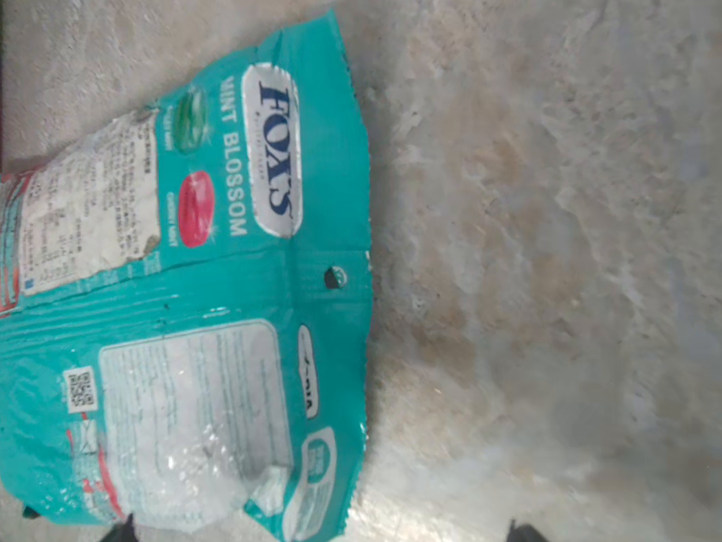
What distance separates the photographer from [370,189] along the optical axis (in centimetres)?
13.6

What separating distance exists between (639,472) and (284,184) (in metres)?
0.109

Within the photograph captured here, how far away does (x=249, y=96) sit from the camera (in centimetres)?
12.0

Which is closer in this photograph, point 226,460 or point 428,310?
point 226,460

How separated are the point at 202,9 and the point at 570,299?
0.139 meters

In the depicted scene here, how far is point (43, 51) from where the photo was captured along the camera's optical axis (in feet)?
0.571

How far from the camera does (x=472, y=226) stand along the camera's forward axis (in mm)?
126

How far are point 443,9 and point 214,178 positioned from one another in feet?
0.241

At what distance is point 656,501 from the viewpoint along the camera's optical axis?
116 millimetres

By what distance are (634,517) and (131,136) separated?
16.2cm

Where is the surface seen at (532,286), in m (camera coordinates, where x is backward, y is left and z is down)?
(-0.122, -0.043, 0.004)

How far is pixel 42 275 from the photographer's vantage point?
0.134 m

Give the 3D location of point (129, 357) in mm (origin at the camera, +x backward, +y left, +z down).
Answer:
(-120, 63, 22)

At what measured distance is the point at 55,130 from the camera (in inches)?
6.86

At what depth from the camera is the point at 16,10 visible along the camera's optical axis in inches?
6.99

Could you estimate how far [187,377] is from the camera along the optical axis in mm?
112

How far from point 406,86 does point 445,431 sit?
0.091m

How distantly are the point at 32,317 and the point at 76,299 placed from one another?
0.069 feet

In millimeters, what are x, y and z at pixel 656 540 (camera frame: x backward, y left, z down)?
(-116, -71, 61)
